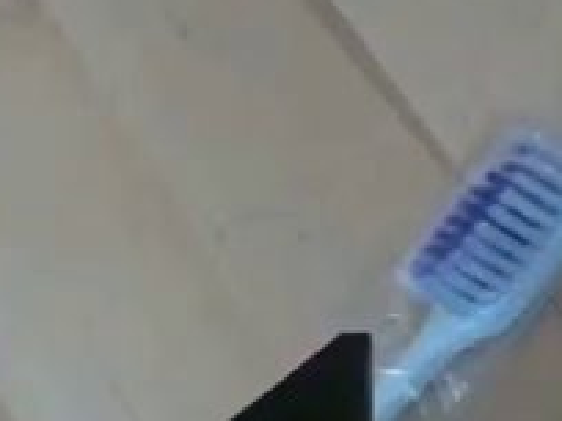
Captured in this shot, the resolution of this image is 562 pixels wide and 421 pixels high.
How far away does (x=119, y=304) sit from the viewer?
15.9cm

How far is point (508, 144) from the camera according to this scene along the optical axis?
12.7 centimetres

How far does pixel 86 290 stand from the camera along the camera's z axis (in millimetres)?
163

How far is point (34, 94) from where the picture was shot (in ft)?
0.556

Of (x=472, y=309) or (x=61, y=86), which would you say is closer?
(x=472, y=309)

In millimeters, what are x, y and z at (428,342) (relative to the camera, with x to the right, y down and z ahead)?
(22, 20, 132)

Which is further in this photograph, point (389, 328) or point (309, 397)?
point (389, 328)

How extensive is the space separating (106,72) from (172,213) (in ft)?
0.093

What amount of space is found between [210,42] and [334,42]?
2.3cm

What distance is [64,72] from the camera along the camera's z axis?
0.545 ft

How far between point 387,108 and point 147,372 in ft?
0.201

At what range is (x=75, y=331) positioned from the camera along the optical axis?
0.164m

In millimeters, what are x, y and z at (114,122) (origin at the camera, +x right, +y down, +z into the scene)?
(-28, -15, 161)

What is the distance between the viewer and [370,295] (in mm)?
137

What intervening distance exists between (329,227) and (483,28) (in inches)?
1.52

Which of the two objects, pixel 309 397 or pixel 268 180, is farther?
pixel 268 180

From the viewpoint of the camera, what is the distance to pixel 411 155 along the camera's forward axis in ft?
0.441

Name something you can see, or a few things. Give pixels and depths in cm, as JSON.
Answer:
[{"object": "wrapped toothbrush", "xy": [477, 251], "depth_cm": 12.6}]
